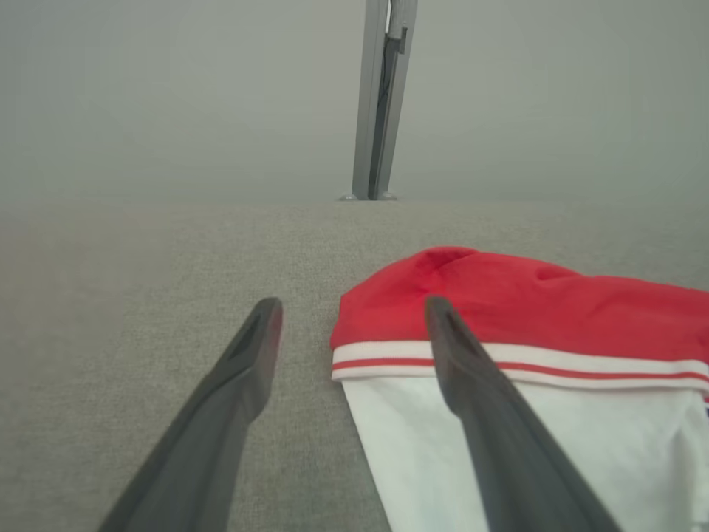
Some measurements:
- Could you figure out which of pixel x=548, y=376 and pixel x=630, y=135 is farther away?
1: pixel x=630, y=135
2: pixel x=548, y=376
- 1
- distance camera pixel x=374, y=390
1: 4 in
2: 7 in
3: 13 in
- 2
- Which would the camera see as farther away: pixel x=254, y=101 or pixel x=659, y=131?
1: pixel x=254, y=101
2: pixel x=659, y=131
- 2
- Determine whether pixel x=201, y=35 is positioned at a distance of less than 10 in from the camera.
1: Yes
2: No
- 2
